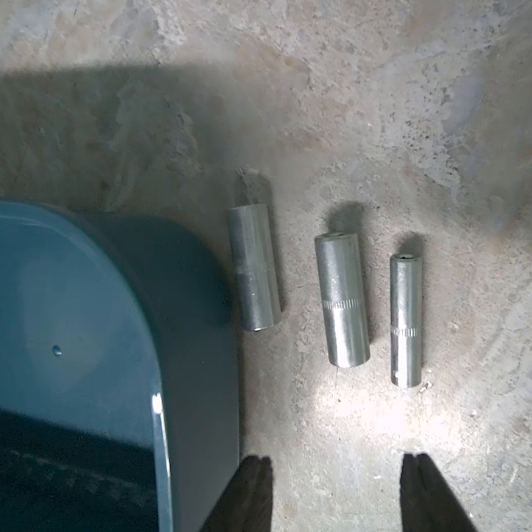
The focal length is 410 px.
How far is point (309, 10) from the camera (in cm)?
15.0
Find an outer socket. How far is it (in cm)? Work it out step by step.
Location: (337, 245)
Edge pixels: (336, 232), (350, 367)
Size in pixels = √((350 − 336)² + (367 − 232)²) = 136 px
Real size ≈ 4.8 cm
Distance = focal length × real size / size in pixels = 410 × 4.8 / 136 = 14.5 cm
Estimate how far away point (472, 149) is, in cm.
14.3
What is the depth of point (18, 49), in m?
0.190
